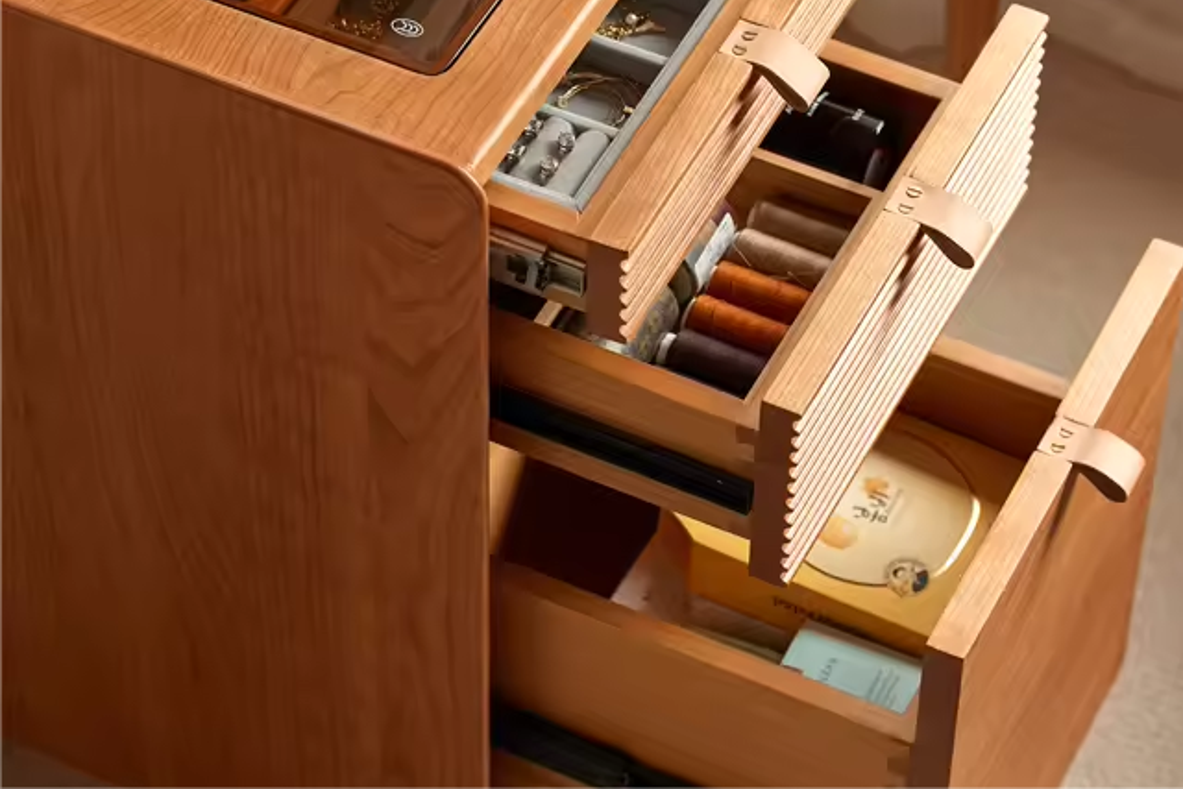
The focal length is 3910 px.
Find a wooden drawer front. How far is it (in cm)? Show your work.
Location: (890, 302)
Endpoints: (756, 557), (1039, 19)
Size in the image = √((1039 − 756)² + (557 − 19)²) = 608 px
Actual size ≈ 34.2 cm
Depth = focal length × actual size / size in the image = 3910 × 34.2 / 608 = 219.9 cm
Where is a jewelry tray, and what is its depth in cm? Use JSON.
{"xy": [649, 60], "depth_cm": 220.1}
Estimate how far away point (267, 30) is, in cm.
211.7
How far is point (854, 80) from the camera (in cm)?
239.3
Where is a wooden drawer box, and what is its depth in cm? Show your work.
Location: (823, 348)
Endpoints: (612, 486), (1039, 76)
Size in the image = √((1039 − 612)² + (486 − 76)²) = 592 px
Actual size ≈ 33.1 cm
Depth = focal length × actual size / size in the image = 3910 × 33.1 / 592 = 218.6 cm
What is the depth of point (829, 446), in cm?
217.1
